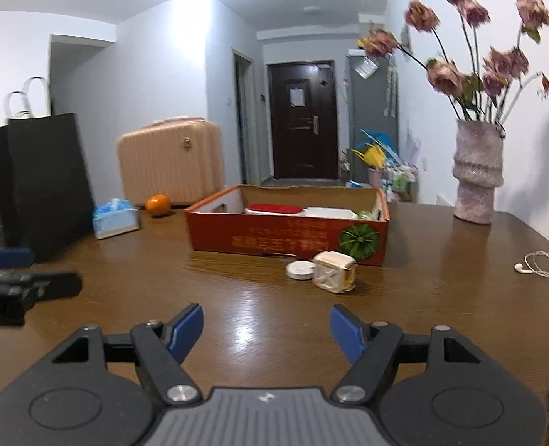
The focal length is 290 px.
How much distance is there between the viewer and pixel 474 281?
1.100 ft

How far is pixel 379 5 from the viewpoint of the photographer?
258.3cm

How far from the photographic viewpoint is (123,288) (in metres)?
0.375

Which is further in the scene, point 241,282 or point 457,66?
point 457,66

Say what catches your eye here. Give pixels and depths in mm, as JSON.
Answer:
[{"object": "red cardboard box", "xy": [267, 239], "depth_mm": 442}, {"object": "white round lid", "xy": [300, 270], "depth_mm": 388}]

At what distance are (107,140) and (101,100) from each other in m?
0.582

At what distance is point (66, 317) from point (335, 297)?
1.188 feet

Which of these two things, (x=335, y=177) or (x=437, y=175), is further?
(x=335, y=177)

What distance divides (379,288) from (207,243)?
0.947 ft

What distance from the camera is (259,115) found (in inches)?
176.11

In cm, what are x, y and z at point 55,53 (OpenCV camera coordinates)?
(-325.7, -264.4, 279.6)

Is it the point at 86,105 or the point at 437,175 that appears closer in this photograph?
the point at 437,175

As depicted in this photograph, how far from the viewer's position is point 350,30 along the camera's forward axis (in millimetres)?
3825

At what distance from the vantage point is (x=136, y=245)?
1.755ft

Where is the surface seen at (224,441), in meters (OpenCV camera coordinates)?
(-0.009, 0.041, 0.042)

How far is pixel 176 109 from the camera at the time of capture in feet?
9.499

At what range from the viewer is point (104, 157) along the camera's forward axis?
3.333 m

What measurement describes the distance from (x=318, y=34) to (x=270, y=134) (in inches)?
79.73
